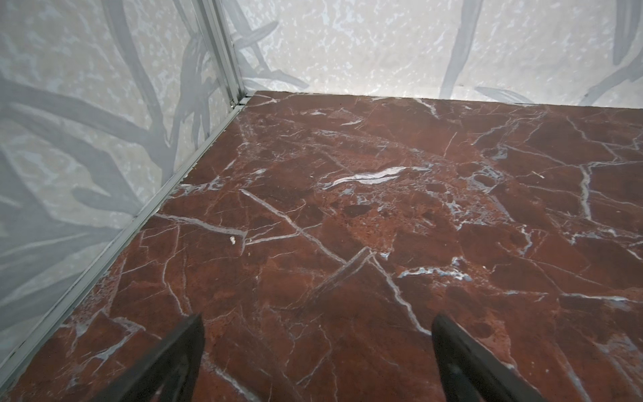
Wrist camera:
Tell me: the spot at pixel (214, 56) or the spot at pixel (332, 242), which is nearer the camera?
the spot at pixel (332, 242)
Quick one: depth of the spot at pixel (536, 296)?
6.5 inches
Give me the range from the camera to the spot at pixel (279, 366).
5.8 inches
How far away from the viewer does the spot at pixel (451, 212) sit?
8.6 inches
